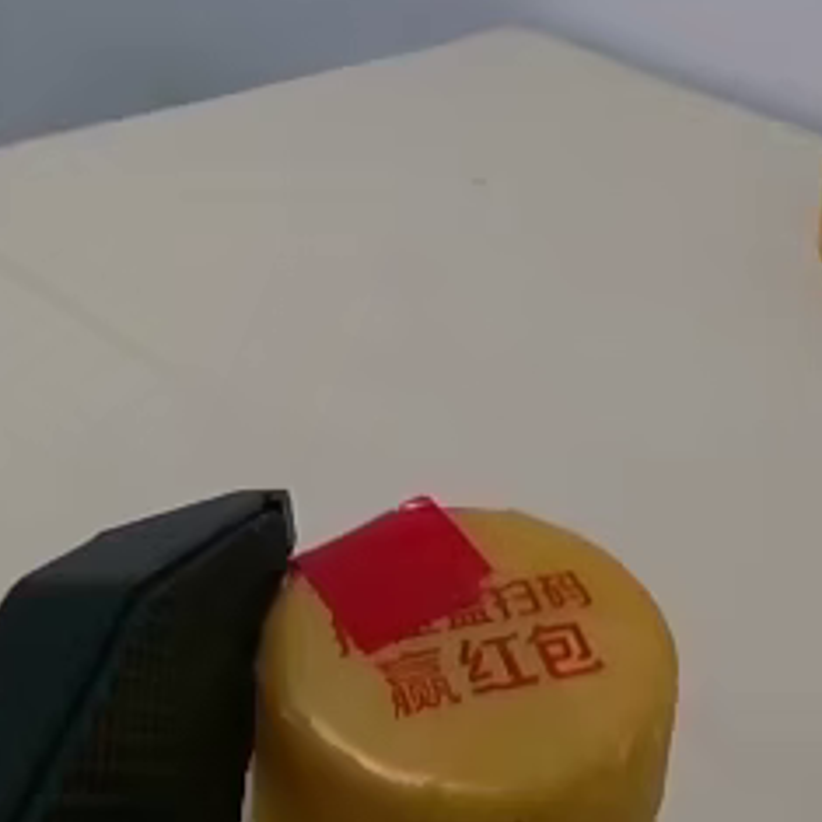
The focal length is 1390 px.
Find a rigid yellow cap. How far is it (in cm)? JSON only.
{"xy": [456, 785], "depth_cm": 8.4}
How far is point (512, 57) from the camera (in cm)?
84.2
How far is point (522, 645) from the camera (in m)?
0.09
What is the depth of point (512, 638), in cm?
9.3
